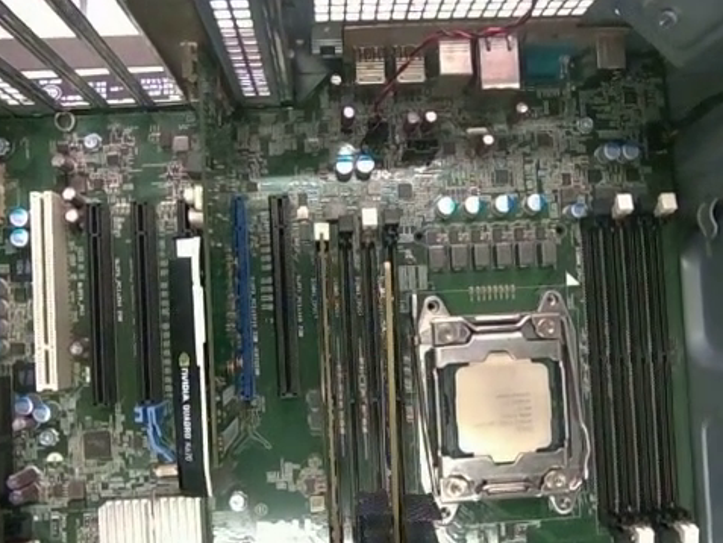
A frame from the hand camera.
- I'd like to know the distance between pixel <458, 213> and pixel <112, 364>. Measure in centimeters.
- Approx. 17 centimetres
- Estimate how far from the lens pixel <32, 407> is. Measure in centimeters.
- Approx. 26 centimetres
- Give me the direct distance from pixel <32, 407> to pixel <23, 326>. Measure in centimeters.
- Approx. 4 centimetres
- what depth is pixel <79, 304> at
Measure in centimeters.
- Approx. 27 centimetres
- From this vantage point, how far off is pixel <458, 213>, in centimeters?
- Approx. 28 centimetres
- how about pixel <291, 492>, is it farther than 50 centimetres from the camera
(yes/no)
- No
